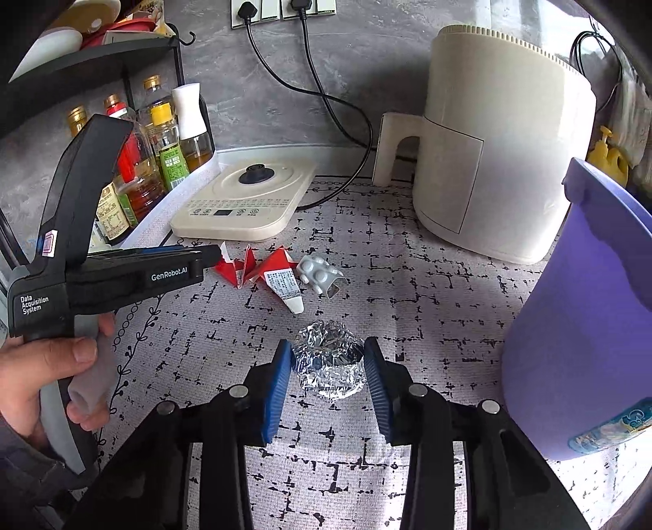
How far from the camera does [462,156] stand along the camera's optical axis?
19.6 cm

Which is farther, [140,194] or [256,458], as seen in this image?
[140,194]

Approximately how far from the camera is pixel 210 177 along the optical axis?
405mm

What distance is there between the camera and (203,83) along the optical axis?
0.32m

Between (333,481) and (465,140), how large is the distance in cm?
29.6

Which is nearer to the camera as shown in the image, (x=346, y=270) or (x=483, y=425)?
(x=483, y=425)

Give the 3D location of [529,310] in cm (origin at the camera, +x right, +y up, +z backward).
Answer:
(15.0, -2.2, -13.8)

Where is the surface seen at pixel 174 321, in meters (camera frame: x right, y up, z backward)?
(-0.148, -0.041, -0.211)

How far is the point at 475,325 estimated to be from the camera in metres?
0.20

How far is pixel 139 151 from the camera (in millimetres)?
258

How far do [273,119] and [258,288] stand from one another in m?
0.33

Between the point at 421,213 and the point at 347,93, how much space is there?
0.25 metres

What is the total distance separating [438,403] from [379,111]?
0.43 m

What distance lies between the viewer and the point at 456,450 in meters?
0.13

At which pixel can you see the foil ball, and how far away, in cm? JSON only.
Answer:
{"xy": [329, 366], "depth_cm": 11.3}

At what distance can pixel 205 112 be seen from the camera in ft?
1.14

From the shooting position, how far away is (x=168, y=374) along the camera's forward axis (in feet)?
0.57

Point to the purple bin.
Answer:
[587,326]

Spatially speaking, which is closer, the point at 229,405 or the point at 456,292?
the point at 229,405
